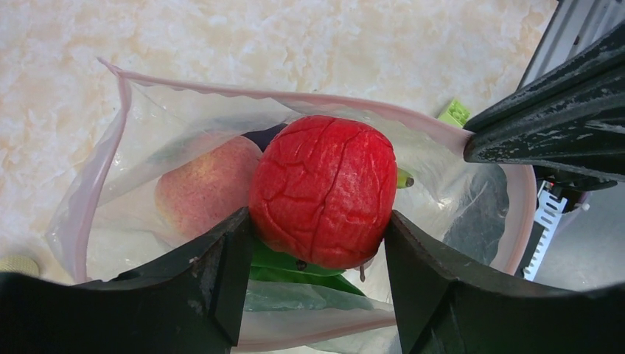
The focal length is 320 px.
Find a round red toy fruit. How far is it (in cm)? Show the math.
Pixel: (322, 191)
Edges: (300, 259), (347, 119)
Size in the image = √((347 - 300)² + (259 - 119)²) = 148 px
Real size ≈ 5.8 cm
Depth = focal length · real size / size in the image = 320 · 5.8 / 148 = 12.5 cm
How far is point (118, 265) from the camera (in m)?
0.382
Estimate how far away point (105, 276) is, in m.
0.382
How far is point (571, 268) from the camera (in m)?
0.433
